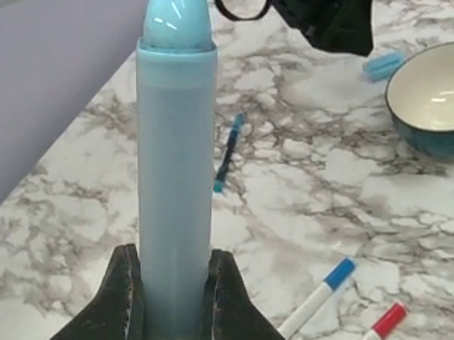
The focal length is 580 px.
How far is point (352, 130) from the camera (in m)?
0.61
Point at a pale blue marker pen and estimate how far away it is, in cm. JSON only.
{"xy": [175, 49], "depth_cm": 9.7}
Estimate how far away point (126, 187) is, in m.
0.72
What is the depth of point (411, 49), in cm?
65.2
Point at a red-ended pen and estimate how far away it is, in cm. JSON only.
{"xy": [388, 323], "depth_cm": 46.2}
